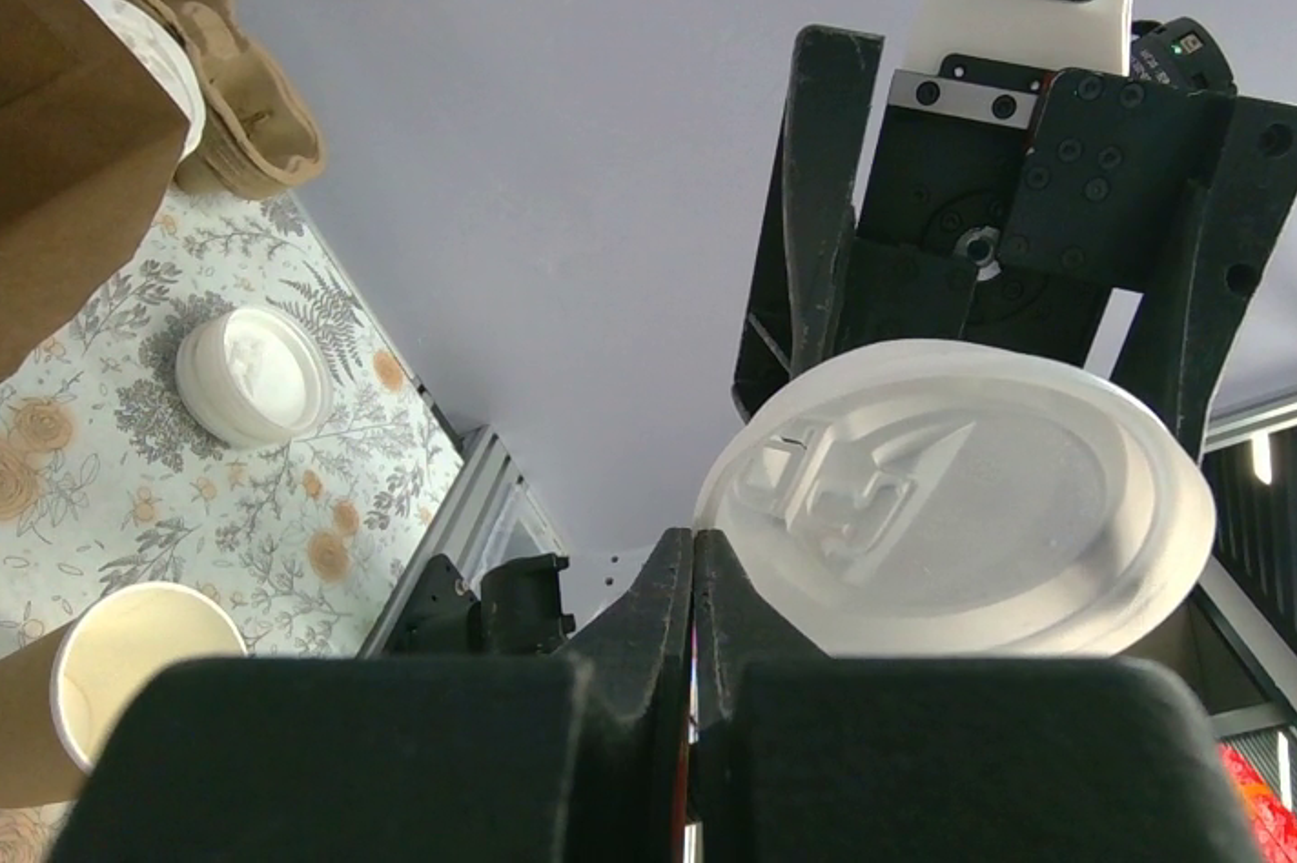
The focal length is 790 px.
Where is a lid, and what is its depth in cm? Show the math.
Position in the image: (959, 503)
Edge pixels: (700, 497), (1210, 497)
Size in the image = 1210 − 700 = 510 px
Physical size ≈ 9.7 cm
Depth = focal length × physical size / size in the image = 790 × 9.7 / 510 = 15.0 cm
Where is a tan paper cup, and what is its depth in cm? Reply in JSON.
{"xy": [31, 716], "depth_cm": 29.4}
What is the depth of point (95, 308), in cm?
46.3
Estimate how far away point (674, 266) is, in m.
0.794
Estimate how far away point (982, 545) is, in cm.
16.2
